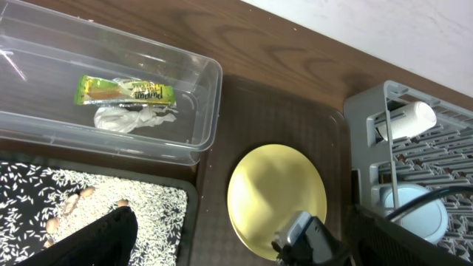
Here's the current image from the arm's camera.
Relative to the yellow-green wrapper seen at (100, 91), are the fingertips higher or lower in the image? lower
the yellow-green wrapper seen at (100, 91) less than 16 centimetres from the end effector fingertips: no
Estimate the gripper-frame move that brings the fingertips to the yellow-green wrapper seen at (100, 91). 19.6 centimetres to the left / 2.4 centimetres down / 25.8 centimetres forward
